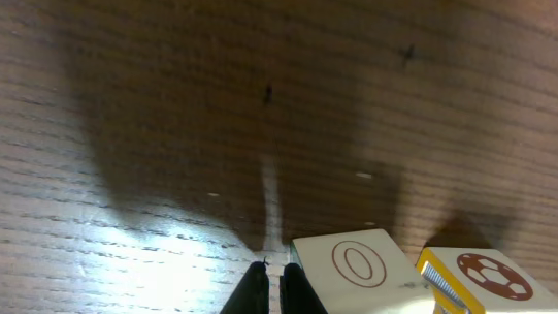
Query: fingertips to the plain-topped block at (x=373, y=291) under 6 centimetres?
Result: yes
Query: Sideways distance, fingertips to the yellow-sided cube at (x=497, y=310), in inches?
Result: 2.4 inches to the right
